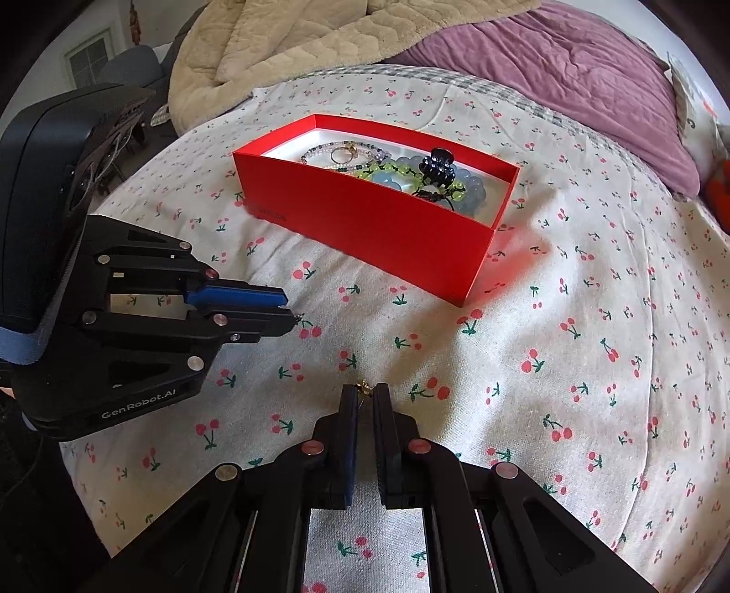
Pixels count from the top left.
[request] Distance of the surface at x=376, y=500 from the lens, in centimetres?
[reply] 9.2 cm.
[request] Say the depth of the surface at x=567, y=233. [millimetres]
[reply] 179 mm.
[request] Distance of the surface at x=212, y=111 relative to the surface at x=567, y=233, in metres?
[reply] 0.700 m.
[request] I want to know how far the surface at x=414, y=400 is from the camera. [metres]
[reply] 0.117 m.
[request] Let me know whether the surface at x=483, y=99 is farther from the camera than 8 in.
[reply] Yes.
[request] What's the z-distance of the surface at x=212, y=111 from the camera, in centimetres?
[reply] 43.2 cm.
